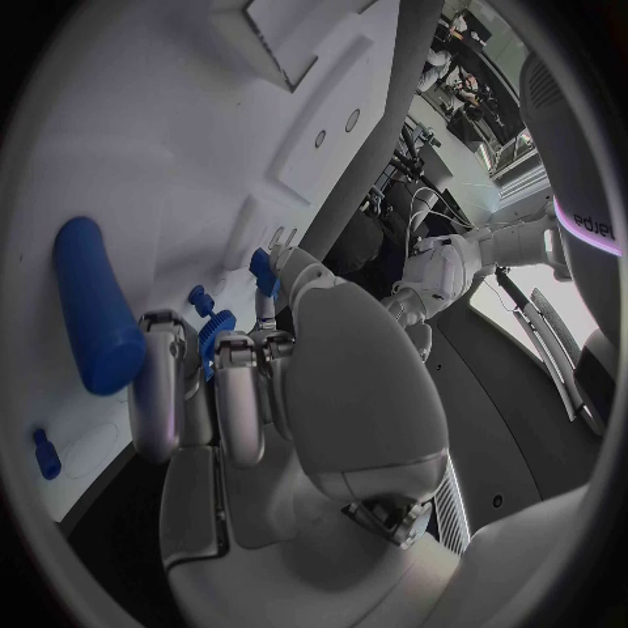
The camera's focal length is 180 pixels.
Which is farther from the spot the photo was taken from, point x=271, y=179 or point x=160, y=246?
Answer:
Point x=271, y=179
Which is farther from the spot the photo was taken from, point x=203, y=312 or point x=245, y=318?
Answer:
Point x=245, y=318
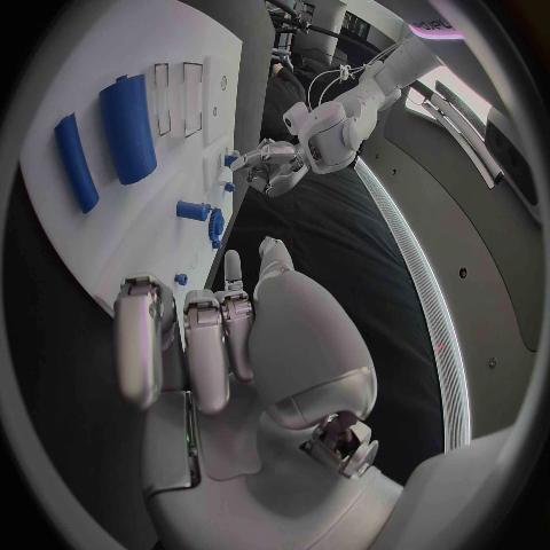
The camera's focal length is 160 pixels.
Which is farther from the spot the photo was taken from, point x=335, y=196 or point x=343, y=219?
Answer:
Point x=335, y=196
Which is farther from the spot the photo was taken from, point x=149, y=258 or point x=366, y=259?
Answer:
Point x=366, y=259
